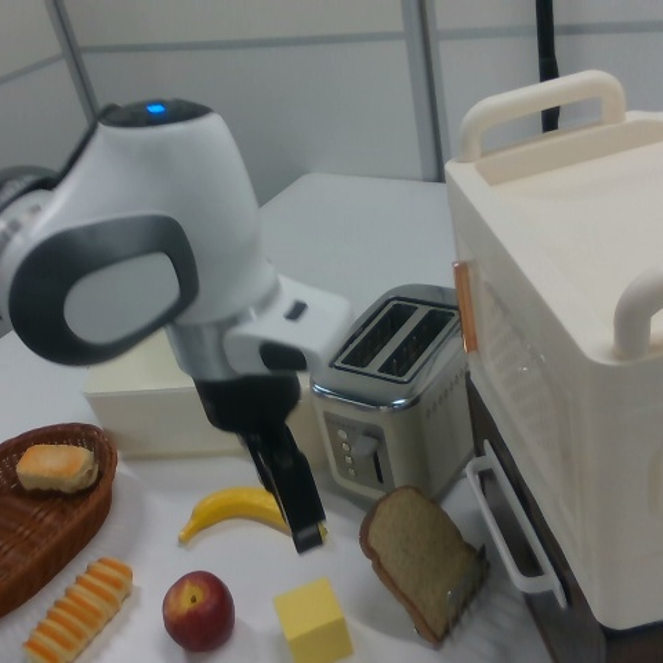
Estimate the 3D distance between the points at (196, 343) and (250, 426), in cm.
8.1
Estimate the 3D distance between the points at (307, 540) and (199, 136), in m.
0.318
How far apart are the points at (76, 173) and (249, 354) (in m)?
0.158
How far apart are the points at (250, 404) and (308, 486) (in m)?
0.072
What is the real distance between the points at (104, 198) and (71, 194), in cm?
2.2
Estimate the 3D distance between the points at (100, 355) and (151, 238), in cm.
7.7
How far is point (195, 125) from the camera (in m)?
0.492
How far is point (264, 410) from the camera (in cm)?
59.4
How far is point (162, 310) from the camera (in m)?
0.500
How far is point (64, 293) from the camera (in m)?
0.469
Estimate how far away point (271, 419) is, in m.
0.599
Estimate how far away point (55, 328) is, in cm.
47.7
